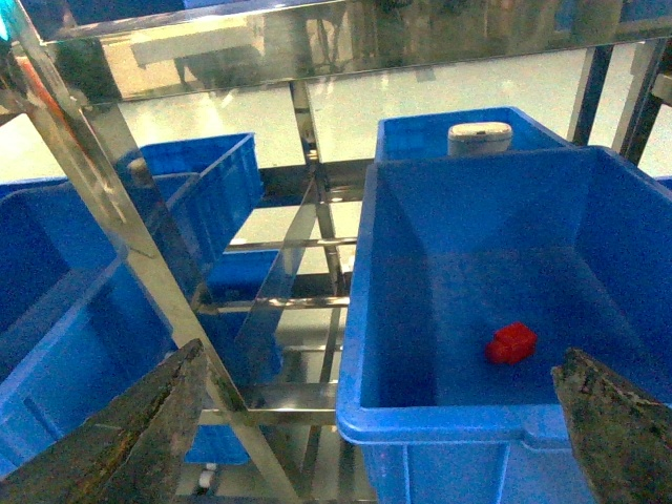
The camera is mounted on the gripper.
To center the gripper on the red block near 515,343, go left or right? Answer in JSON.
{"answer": "right"}
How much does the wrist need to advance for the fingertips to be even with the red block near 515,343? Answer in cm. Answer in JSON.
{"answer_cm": 29.7}
